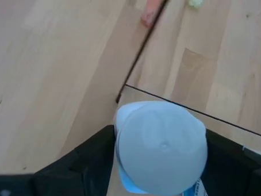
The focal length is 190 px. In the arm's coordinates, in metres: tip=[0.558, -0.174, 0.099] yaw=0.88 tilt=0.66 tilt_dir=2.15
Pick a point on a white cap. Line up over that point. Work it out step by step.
White cap: pixel (161, 145)
Spot straight below the gripper: (151, 134)
Error right in the picture ≈ -0.003 m
Error up in the picture ≈ -0.008 m
Picture right, in the arm's axes = (cos(yaw), sin(yaw)) = (cos(0.88), sin(0.88)) = (0.637, 0.771)
Picture up, in the arm's axes = (-sin(yaw), cos(yaw)) = (-0.771, 0.637)
Move = error right · picture right + error up · picture up = -0.003 · (0.637, 0.771) + (-0.008) · (-0.771, 0.637) = (0.004, -0.007) m
Goal = tip + move = (0.558, -0.174) + (0.004, -0.007) = (0.562, -0.181) m
Distance to move = √(0.004² + (-0.007)²) = 0.008 m
Lined up already (within 0.02 m)? 0.008 < 0.02, so yes
